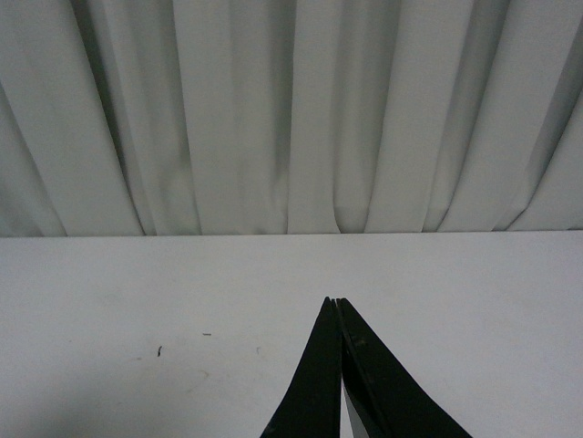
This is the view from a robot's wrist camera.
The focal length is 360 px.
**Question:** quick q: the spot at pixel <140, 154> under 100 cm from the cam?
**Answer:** Yes

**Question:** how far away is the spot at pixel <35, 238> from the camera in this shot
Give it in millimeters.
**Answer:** About 637 mm from the camera.

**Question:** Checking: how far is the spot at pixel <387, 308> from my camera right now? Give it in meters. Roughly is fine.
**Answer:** I'd estimate 0.47 m.

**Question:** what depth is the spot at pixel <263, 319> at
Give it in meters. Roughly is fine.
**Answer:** That's 0.46 m.

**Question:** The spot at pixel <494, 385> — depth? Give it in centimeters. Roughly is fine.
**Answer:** Roughly 37 cm from the viewpoint.

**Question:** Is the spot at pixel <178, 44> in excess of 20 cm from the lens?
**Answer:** Yes

